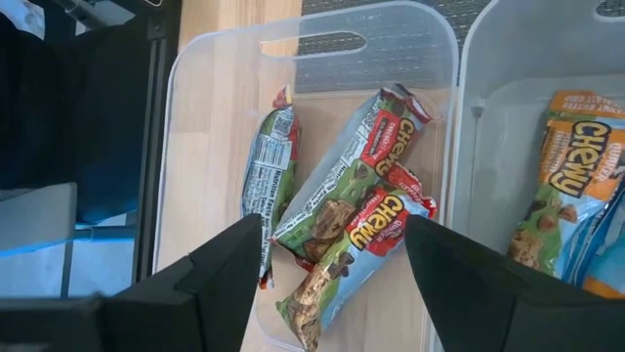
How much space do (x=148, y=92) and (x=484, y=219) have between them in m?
0.276

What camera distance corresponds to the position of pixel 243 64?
0.244m

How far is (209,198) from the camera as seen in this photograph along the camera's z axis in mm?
250

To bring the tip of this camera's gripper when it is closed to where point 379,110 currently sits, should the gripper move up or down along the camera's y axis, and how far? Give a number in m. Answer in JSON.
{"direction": "up", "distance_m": 0.053}

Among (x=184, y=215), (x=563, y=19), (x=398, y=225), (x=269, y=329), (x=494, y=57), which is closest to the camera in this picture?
(x=563, y=19)

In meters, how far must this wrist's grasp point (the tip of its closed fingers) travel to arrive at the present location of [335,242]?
0.064

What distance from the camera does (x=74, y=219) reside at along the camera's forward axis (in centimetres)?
44.0

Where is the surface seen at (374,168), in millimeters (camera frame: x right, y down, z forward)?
(33, -4, 168)

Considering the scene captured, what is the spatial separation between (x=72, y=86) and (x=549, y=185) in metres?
0.660

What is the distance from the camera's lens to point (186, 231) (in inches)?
10.21

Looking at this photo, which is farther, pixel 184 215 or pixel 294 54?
pixel 184 215

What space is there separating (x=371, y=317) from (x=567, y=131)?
139 millimetres

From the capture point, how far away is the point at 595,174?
0.433ft

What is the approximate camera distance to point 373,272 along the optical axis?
0.557ft

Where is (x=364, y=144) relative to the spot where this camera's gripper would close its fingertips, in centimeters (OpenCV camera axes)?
(1.8, -3.6, 6.3)

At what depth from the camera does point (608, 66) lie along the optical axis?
14.3 centimetres

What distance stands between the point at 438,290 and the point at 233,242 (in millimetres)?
58

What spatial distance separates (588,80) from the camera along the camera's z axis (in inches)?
5.93

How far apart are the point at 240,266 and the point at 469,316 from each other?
0.182 ft

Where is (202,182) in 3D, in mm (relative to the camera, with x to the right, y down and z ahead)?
(-87, 5, 255)

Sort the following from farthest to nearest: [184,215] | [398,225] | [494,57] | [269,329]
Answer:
[184,215]
[269,329]
[398,225]
[494,57]

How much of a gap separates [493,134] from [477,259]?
0.119 metres

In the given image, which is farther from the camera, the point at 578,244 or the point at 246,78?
the point at 246,78

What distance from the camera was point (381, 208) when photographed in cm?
16.3

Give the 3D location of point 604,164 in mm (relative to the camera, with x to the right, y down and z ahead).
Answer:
(122, -5, 131)

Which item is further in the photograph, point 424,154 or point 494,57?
point 424,154

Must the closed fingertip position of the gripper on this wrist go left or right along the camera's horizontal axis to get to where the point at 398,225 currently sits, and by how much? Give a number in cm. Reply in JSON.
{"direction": "right", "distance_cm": 3.4}
